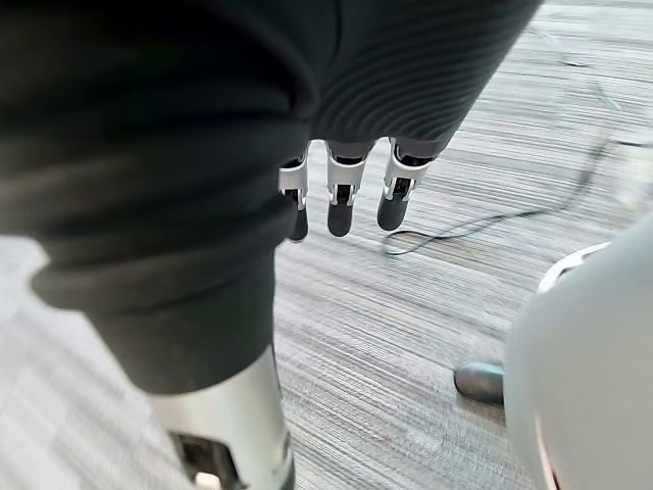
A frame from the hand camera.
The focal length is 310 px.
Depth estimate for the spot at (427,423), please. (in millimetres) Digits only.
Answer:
482
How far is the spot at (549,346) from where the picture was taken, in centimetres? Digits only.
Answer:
14.5
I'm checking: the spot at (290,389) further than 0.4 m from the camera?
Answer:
Yes
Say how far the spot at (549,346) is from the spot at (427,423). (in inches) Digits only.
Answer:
16.0
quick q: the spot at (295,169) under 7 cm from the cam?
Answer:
No
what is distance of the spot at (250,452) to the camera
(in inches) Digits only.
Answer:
2.6
